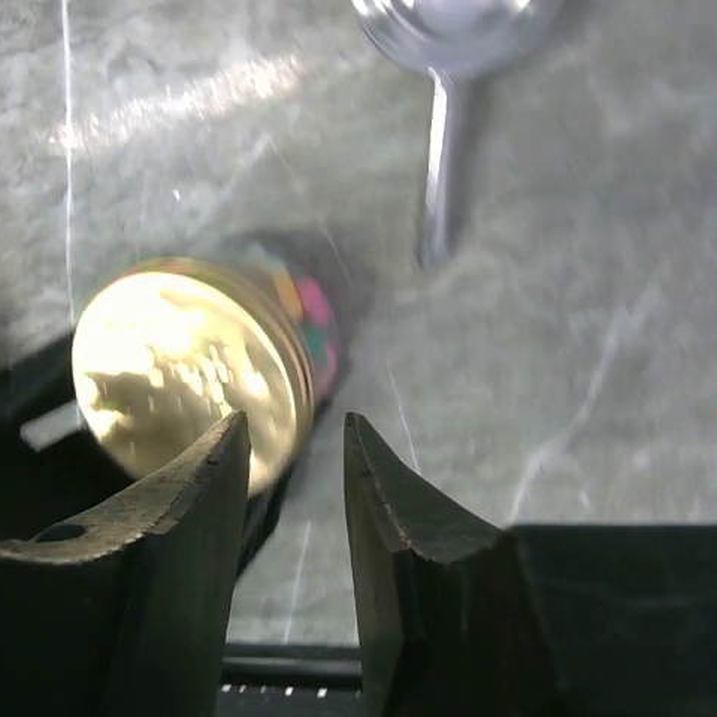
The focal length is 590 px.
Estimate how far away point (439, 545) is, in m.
0.071
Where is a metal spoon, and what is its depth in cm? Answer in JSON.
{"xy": [457, 41], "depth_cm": 17.6}
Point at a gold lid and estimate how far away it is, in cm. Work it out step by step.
Position in the image: (175, 351)
Edges: (72, 357), (309, 388)
Size in pixels = √((309 - 72)² + (388 - 357)²) = 239 px
Real size ≈ 8.2 cm
Distance from the camera = focal length × real size / size in pixels = 590 × 8.2 / 239 = 20.2 cm
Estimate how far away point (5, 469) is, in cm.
21.8
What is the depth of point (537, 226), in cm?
21.2
